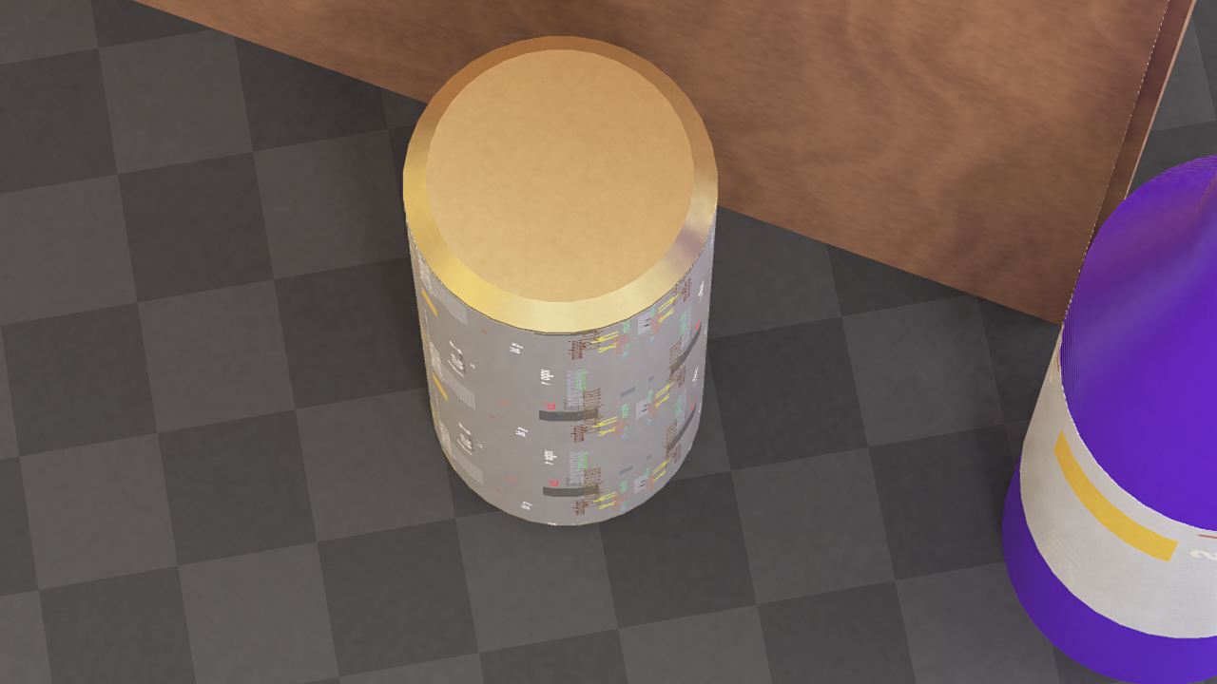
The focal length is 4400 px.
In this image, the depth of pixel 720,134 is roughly 0.838m.
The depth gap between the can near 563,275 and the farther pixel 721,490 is 0.128m.
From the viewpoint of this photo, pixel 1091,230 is 0.814m away.
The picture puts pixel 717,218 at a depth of 0.876m.
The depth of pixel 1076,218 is 0.811m.
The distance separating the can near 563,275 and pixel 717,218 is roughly 0.148m.
